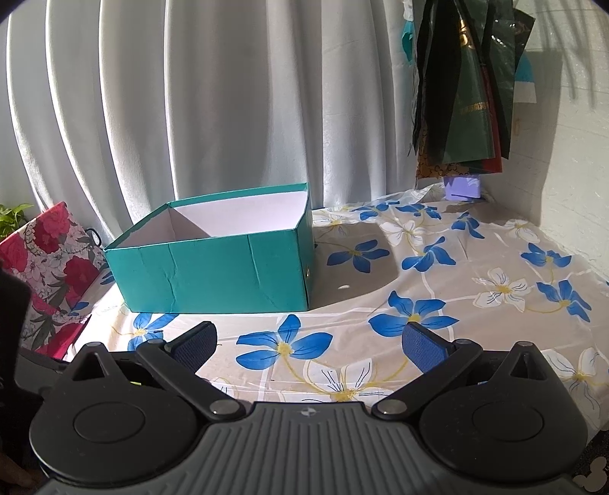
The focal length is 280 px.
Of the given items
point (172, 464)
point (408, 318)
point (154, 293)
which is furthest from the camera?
point (154, 293)

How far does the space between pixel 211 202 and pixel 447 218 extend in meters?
0.476

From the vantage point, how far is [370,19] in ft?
1.452

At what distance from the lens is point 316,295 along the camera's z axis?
375 mm

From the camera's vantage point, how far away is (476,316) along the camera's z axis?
0.292 metres

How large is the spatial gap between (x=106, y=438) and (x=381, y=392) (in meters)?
0.238

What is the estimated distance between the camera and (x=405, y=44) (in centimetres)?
44.7

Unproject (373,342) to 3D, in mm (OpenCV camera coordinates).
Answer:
(69, 92, 288)

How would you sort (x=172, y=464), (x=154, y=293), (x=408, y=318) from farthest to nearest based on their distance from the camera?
(x=154, y=293)
(x=408, y=318)
(x=172, y=464)

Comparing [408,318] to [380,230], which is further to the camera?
[380,230]

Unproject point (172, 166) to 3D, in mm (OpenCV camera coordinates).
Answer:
(-291, -192, 538)

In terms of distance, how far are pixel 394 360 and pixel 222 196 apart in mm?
397

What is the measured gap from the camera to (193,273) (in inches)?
12.95

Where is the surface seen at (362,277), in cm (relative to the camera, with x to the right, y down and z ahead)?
(7.7, 3.1, 40.0)

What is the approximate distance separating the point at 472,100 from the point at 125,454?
0.485 meters

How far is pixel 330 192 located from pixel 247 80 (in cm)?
32.2

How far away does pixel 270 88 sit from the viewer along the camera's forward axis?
0.529 metres

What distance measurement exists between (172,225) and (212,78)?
319mm

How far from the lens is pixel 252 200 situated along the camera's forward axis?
19.46 inches

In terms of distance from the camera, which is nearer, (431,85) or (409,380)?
(409,380)

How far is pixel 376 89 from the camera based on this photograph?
53.1 centimetres

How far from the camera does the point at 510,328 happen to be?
10.31 inches
